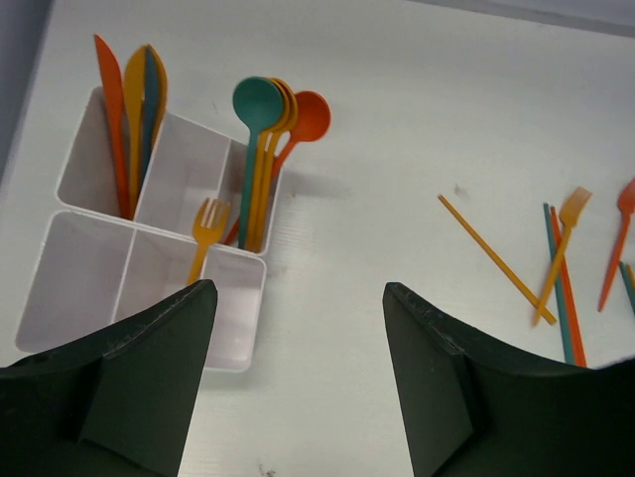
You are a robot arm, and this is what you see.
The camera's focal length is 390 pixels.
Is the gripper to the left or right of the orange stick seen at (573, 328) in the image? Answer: left
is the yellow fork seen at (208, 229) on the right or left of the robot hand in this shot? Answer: left
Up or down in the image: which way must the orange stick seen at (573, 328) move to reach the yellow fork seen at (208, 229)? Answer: up
